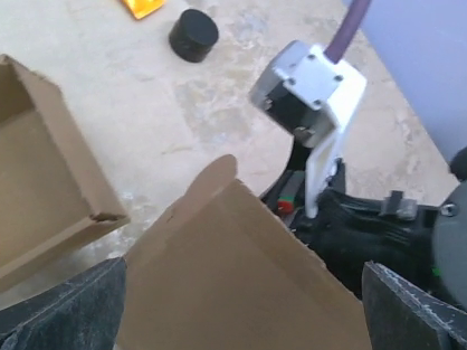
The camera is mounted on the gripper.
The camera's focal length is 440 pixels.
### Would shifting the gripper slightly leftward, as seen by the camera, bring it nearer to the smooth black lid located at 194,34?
yes

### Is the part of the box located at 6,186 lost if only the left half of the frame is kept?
no

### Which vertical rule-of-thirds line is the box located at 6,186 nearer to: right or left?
left

